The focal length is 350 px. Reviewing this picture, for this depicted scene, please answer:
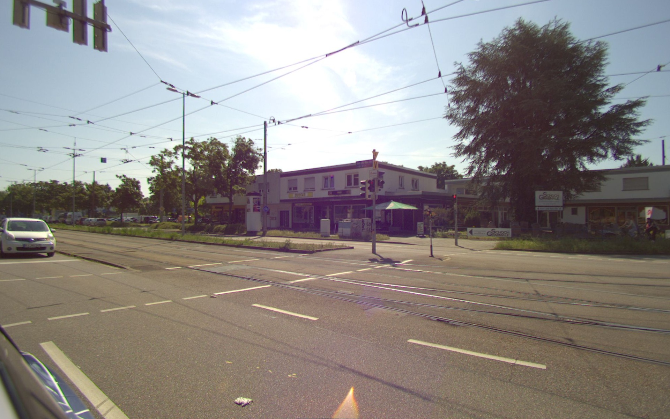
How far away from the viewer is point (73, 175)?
4490 centimetres

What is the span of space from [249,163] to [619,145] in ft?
113

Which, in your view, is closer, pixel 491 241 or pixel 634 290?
pixel 634 290

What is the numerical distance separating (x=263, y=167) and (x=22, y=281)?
2657cm

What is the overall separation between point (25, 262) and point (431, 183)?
3926 cm

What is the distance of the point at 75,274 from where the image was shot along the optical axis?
931 cm

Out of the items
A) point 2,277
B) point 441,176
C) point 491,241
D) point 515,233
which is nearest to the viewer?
point 2,277

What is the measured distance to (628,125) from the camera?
84.1 ft

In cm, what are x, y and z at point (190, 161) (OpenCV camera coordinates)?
(-1558, -506, 3893)

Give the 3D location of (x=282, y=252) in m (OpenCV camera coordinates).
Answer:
(-2.19, 2.00, 16.22)

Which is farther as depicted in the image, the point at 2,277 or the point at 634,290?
the point at 2,277

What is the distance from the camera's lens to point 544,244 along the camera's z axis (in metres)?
19.6

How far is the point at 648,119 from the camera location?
24.8 meters

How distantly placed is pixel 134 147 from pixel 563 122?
29.9m

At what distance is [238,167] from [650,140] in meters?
37.5

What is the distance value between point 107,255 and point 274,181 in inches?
1149

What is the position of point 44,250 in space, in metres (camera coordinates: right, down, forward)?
(-11.34, 1.61, 13.83)

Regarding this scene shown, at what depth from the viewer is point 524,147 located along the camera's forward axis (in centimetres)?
2762

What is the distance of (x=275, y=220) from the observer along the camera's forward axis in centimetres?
4609

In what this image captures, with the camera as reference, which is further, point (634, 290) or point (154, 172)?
point (154, 172)

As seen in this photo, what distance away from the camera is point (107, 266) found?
37.2 ft

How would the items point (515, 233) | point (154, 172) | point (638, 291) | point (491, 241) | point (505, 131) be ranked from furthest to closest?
point (154, 172) > point (505, 131) > point (515, 233) > point (491, 241) > point (638, 291)

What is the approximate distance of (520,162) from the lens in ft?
96.0
